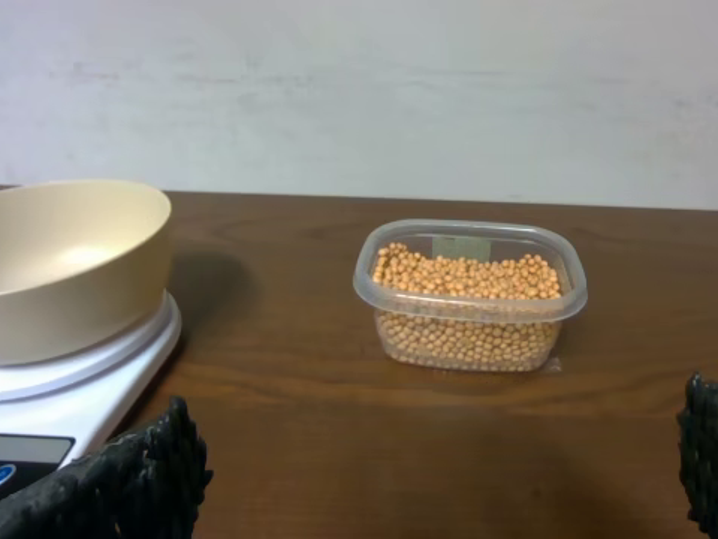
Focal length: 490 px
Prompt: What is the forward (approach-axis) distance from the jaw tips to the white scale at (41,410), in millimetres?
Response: It's 149 millimetres.

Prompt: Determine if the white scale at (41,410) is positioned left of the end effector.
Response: Yes.

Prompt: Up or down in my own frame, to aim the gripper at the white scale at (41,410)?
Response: It's down.

